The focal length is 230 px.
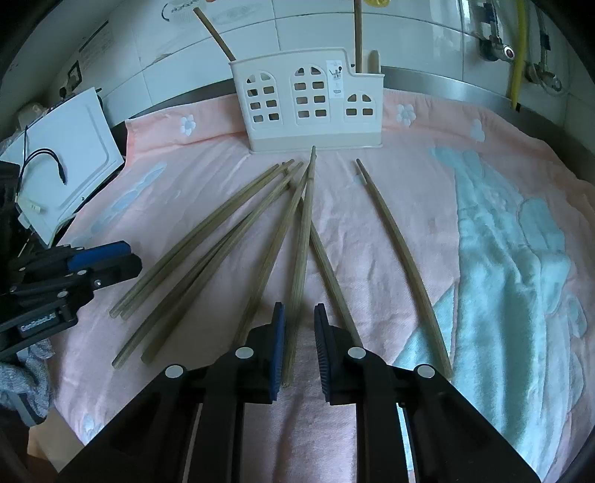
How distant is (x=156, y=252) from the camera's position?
191 mm

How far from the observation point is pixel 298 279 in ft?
0.496

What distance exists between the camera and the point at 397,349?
4.39 inches

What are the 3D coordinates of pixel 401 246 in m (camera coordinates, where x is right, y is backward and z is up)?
(0.077, -0.156, 0.004)

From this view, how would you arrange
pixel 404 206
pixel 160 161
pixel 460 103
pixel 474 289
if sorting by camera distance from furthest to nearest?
pixel 160 161
pixel 460 103
pixel 404 206
pixel 474 289

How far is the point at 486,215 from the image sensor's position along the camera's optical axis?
170mm

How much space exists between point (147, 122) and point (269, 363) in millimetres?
542

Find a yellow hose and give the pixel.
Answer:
(519,56)

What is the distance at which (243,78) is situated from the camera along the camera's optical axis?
22.2cm

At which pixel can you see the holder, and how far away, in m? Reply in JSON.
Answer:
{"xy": [312, 100], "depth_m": 0.239}

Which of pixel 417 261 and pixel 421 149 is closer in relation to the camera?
pixel 417 261

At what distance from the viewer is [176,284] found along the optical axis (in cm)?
16.3

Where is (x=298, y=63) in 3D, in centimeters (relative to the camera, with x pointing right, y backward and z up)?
(0.2, -20.1, 22.3)

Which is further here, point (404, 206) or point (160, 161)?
point (160, 161)

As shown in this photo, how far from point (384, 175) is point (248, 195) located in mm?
149

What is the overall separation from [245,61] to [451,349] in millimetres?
344

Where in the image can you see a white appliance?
(83, 145)

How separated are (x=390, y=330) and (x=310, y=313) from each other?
4.9cm

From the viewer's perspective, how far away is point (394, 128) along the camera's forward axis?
321 mm

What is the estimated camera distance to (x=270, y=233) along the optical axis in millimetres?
186
